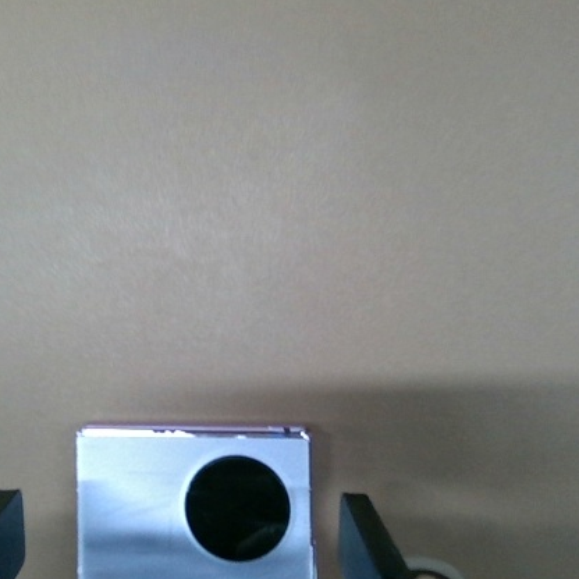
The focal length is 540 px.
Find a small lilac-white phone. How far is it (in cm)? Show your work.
Position in the image: (191, 530)
Edge pixels: (78, 534), (311, 534)
Size in pixels = 311 - 78 = 233 px
Actual size ≈ 7.1 cm
Distance = focal length × actual size / size in pixels = 540 × 7.1 / 233 = 16.5 cm
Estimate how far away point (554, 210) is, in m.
0.168
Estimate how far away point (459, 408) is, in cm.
17.0
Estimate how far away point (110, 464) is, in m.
0.167
